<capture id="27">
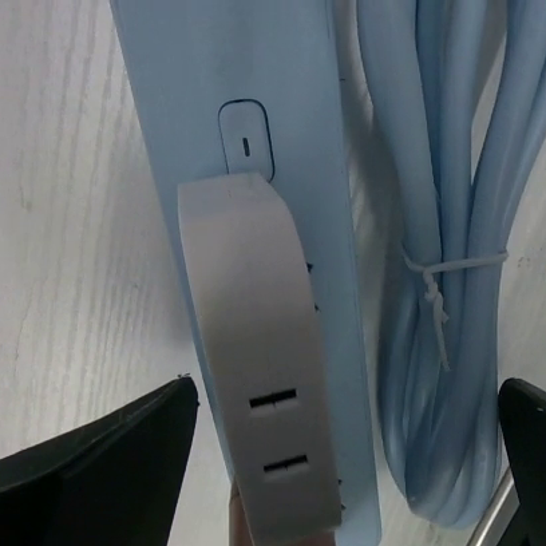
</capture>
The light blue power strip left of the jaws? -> yes
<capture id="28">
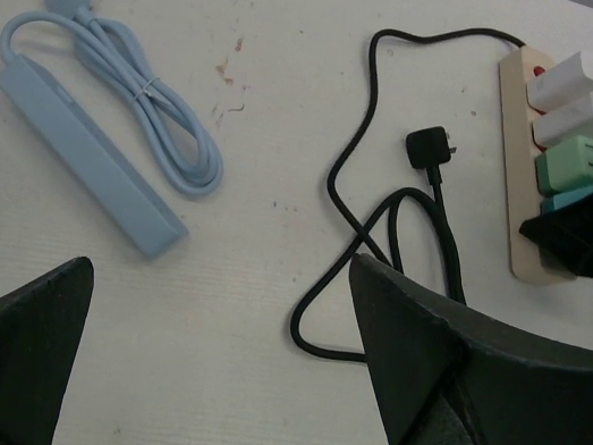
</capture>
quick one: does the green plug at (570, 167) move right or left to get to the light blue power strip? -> left
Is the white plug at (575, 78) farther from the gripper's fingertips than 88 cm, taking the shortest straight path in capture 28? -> no
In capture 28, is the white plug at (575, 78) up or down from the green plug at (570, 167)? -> up
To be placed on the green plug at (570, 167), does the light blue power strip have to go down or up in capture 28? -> down
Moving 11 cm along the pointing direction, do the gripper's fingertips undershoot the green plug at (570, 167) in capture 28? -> yes
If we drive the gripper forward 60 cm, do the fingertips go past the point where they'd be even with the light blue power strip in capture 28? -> yes
